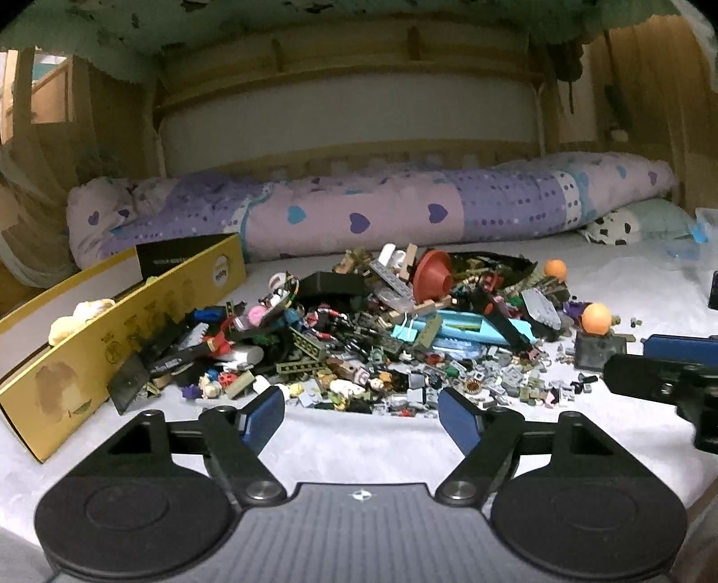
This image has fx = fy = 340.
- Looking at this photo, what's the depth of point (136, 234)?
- 74.3 centimetres or so.
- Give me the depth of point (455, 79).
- Somewhere near 126.2 centimetres.
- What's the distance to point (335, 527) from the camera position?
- 5.0 centimetres or so.
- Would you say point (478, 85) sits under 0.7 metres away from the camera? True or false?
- False.
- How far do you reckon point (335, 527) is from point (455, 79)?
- Roughly 172.8 centimetres in a straight line.
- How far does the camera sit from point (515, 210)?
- Its depth is about 68.1 centimetres.
